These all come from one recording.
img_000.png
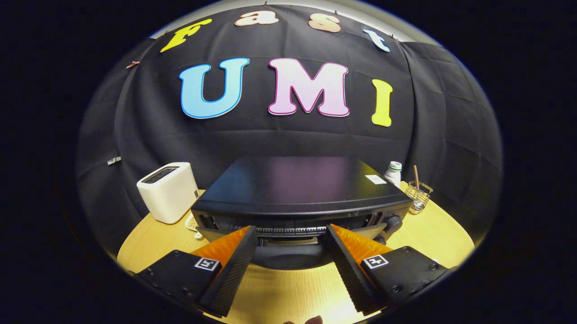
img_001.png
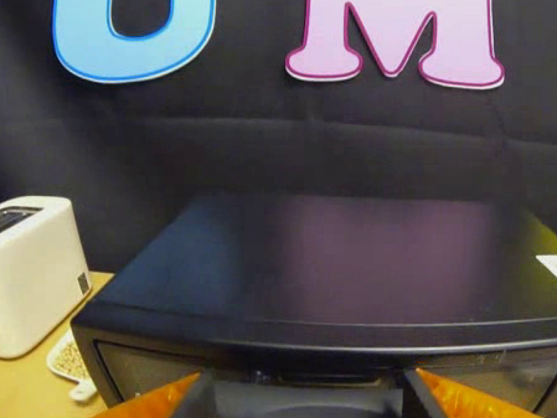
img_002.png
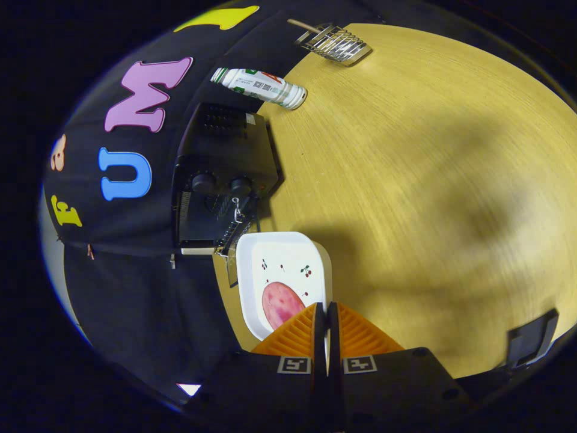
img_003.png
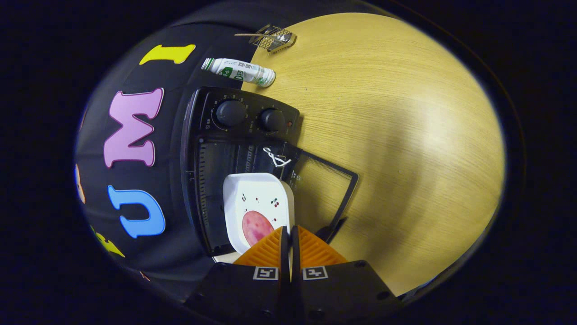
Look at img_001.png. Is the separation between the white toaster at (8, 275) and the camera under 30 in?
yes
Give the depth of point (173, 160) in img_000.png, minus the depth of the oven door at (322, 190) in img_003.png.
11.7 in
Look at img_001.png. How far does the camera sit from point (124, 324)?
about 7.3 in
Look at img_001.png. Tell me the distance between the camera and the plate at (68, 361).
about 15.5 in
